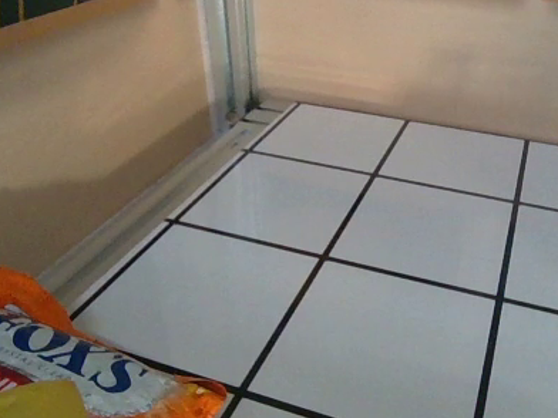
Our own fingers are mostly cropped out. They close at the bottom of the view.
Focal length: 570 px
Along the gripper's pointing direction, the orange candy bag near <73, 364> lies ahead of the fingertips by 9.2 centimetres.
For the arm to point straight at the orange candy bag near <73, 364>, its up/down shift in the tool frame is 7.3 centimetres down.
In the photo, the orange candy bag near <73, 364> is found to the left of the gripper.
